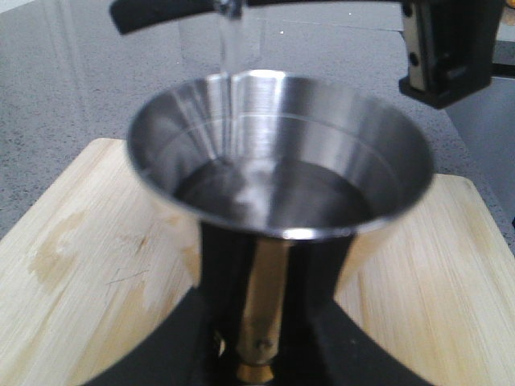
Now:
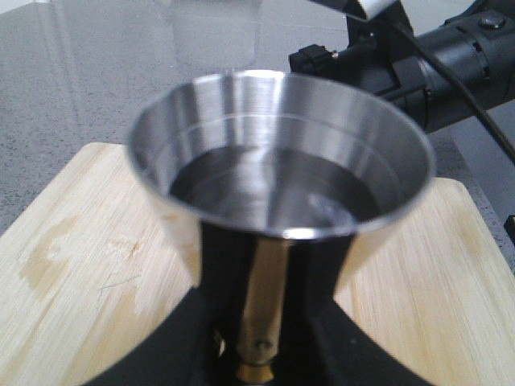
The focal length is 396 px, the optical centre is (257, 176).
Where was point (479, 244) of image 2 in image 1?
[487, 240]
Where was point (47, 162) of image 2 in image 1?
[54, 158]
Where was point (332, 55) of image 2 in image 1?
moved
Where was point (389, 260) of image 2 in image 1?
[397, 256]
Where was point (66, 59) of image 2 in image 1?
[72, 55]
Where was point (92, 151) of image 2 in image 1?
[100, 147]
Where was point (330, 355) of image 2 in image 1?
on the gripper
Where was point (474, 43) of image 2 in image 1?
moved
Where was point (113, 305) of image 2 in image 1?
[121, 299]
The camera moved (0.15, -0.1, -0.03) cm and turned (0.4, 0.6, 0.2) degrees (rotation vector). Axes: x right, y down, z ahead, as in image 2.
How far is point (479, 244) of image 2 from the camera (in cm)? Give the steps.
In image 1: (487, 240)
Lens distortion: small
Corrected for the turn = (487, 240) rotated by (-0.4, -0.6, -0.2) degrees = (482, 242)
Parallax in x = 482 - 479 = 3 px, too small to triangulate
Depth ~ 23.2 cm
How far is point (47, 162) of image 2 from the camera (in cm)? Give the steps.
In image 1: (54, 158)
Lens distortion: small
Corrected for the turn = (54, 158) rotated by (-0.4, -0.6, -0.2) degrees = (49, 161)
Parallax in x = 49 - 47 = 2 px, too small to triangulate
Depth ~ 30.6 cm
